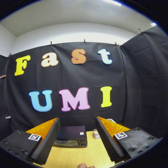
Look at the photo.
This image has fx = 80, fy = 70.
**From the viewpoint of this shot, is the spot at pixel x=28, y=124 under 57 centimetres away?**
no

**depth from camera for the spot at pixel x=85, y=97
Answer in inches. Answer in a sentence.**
In this image, the depth of the spot at pixel x=85, y=97 is roughly 36.0 inches.

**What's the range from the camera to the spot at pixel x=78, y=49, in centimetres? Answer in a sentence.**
Along the camera's viewing axis, the spot at pixel x=78, y=49 is 104.5 centimetres out.

